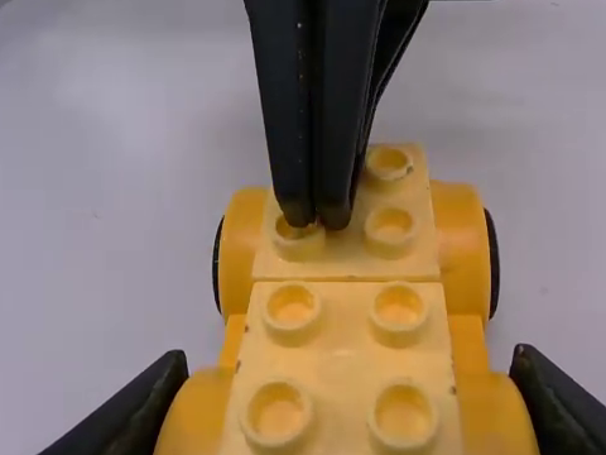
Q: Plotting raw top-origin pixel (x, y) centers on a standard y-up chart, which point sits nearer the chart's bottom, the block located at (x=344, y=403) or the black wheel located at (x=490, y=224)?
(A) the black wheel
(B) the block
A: A
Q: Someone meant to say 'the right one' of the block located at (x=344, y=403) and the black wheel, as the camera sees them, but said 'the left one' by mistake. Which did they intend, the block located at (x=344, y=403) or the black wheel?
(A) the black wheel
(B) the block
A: A
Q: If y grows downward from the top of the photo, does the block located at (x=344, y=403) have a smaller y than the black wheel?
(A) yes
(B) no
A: B
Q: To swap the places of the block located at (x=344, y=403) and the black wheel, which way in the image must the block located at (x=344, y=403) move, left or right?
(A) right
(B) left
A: A
